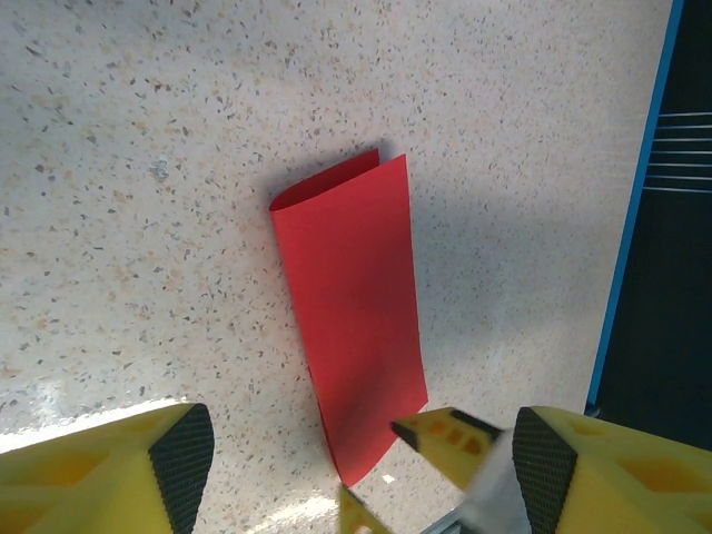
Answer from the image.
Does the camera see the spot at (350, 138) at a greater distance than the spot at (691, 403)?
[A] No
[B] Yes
[A] No
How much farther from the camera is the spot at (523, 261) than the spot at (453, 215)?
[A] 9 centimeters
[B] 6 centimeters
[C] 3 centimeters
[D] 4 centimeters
[A] 9 centimeters
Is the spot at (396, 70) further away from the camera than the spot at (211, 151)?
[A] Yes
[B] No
[A] Yes
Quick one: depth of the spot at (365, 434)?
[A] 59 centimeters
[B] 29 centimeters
[B] 29 centimeters
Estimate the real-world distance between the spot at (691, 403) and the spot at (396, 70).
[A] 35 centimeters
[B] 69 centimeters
[B] 69 centimeters
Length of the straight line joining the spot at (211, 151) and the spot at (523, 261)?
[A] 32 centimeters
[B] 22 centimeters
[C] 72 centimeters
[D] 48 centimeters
[A] 32 centimeters
